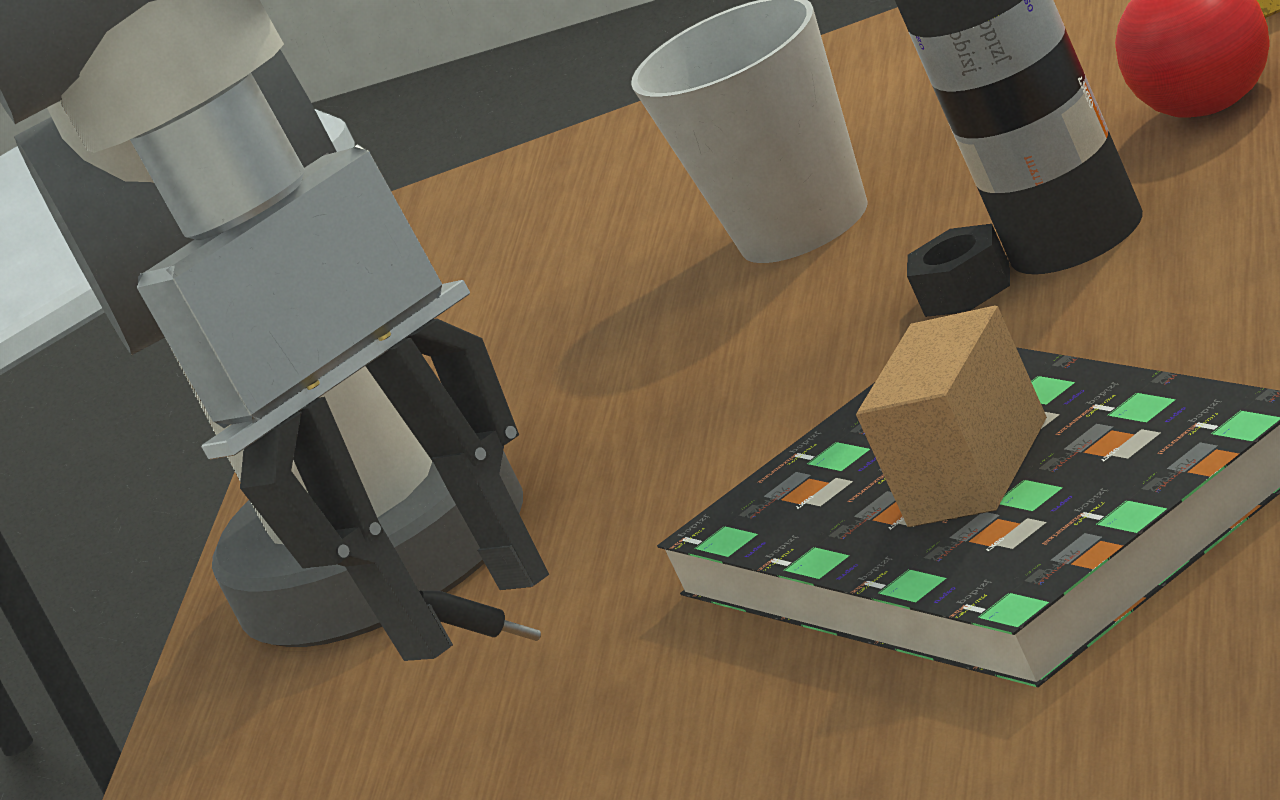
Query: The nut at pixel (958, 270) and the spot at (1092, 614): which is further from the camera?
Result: the nut at pixel (958, 270)
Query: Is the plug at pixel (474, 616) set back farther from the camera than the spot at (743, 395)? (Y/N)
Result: N
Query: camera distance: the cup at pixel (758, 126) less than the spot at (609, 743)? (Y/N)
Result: N
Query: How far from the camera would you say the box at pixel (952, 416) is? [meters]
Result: about 1.8 metres
